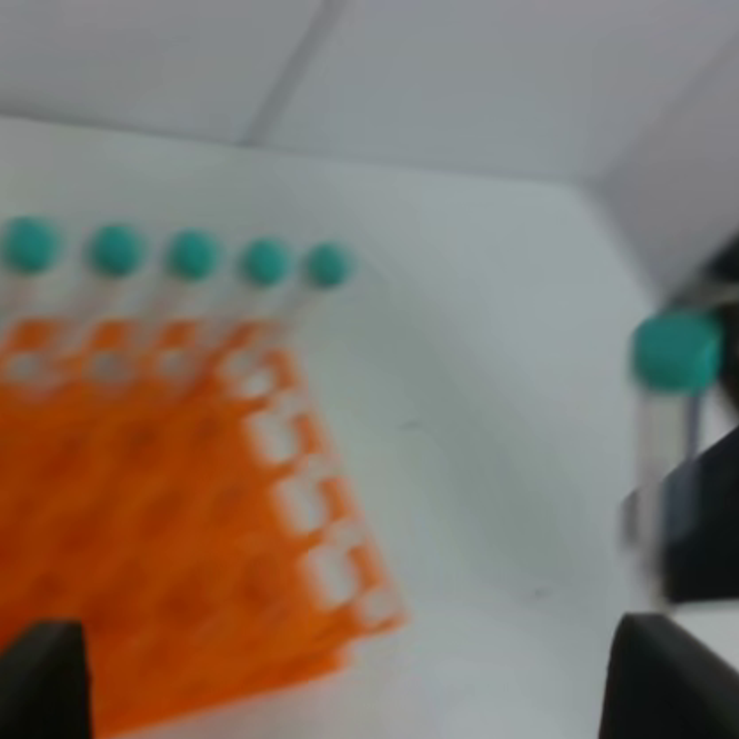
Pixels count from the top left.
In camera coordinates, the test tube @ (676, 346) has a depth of 27.8 cm.
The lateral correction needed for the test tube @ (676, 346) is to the right.
